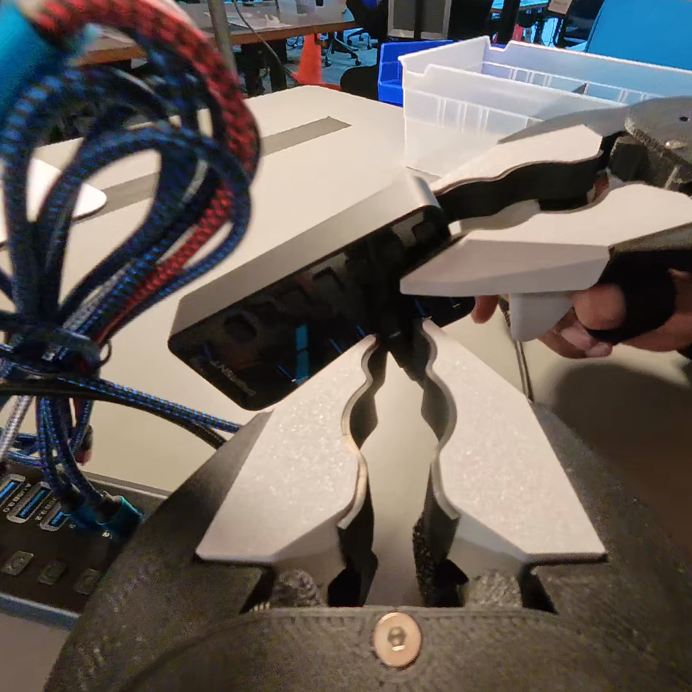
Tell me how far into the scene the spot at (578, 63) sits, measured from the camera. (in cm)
The depth is 46.6 cm.
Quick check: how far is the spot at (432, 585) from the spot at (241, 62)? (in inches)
90.6 in or so.
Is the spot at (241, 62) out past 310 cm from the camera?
No
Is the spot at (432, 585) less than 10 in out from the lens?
Yes
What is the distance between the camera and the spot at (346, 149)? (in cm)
Close to 51.4 cm.
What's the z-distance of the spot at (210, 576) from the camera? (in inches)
The spot at (210, 576) sits about 2.5 in away.
